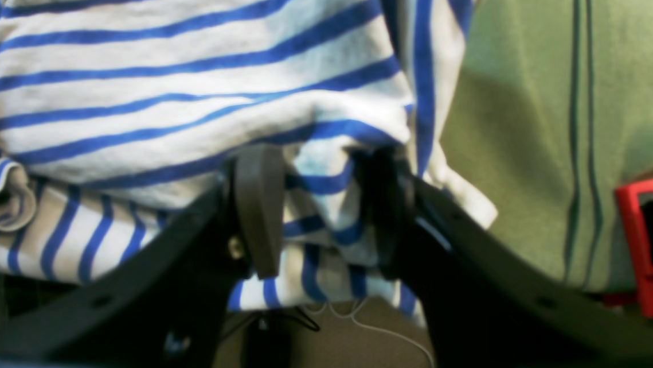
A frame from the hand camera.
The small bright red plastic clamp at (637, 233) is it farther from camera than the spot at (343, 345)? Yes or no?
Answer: No.
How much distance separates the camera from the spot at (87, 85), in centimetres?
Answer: 13.9 centimetres.
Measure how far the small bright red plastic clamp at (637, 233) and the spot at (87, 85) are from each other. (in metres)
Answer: 0.244 metres.
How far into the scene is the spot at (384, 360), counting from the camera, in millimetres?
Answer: 787 millimetres.
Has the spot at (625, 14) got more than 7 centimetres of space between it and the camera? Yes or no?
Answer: Yes.
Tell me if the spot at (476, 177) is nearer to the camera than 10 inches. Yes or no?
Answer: Yes.
